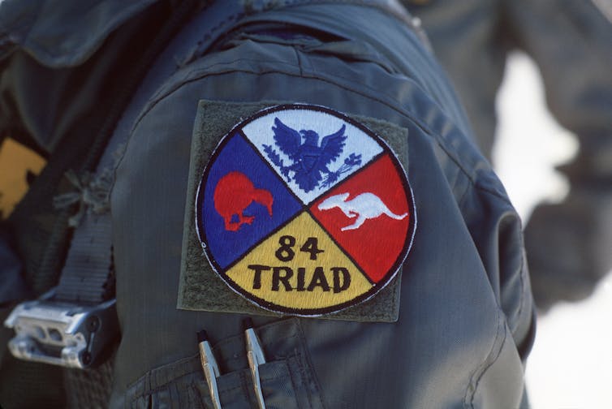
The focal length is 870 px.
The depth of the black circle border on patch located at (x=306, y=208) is 392 millimeters.
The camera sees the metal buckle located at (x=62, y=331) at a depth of 439 millimeters.
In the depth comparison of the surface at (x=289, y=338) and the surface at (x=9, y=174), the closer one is the surface at (x=289, y=338).
